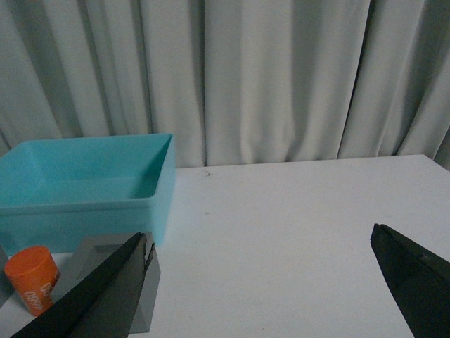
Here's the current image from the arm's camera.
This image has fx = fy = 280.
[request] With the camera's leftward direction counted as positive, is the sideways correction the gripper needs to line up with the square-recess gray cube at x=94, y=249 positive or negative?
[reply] positive
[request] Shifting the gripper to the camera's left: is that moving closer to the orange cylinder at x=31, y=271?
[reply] yes
